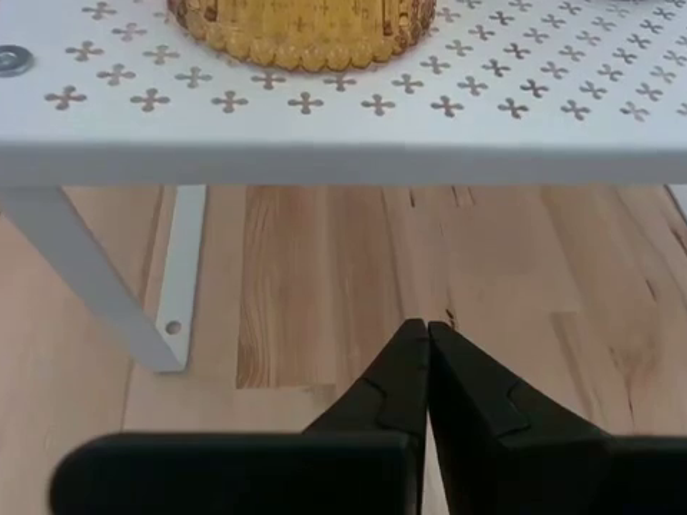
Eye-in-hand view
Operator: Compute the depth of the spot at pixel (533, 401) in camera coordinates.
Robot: 2.6 inches.
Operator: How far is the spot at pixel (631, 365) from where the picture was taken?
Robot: 8.5 inches.
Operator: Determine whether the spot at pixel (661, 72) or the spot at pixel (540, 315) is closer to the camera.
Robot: The spot at pixel (661, 72).
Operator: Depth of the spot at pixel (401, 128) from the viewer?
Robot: 3.9 inches.
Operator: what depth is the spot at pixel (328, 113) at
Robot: 4.0 inches.
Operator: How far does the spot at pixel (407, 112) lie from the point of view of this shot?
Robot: 4.0 inches.
